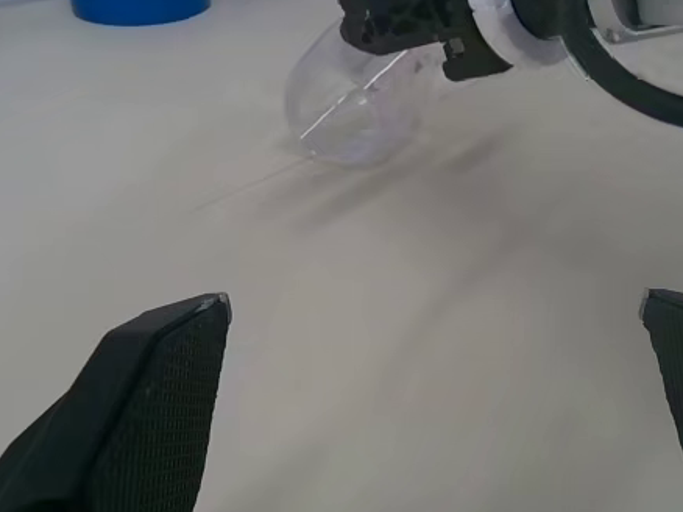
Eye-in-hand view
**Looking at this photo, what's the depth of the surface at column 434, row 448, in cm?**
Its depth is about 19.4 cm.

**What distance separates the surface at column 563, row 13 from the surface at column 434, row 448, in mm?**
Straight line: 135 mm.

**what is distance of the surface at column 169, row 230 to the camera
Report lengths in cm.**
Its depth is about 28.9 cm.

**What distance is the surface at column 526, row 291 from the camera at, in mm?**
It's 254 mm away.

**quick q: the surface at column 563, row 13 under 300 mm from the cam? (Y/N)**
Y.

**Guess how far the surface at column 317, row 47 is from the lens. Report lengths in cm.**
The camera is 31.8 cm from the surface at column 317, row 47.

